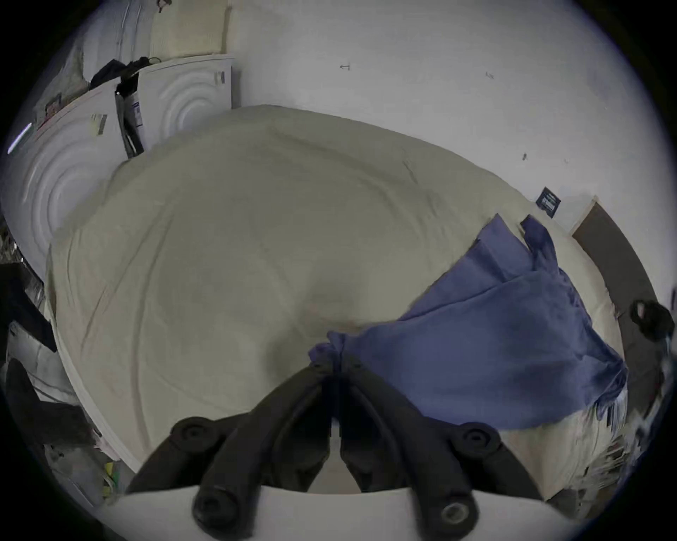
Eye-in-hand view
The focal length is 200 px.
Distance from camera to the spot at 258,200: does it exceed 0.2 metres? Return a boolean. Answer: True
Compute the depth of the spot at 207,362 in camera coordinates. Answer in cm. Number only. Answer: 12.1
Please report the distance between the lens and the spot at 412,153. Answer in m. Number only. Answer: 0.508
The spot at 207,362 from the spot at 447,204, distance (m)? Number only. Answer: 0.408
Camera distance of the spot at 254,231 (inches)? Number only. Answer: 8.1
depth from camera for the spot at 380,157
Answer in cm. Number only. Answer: 40.7
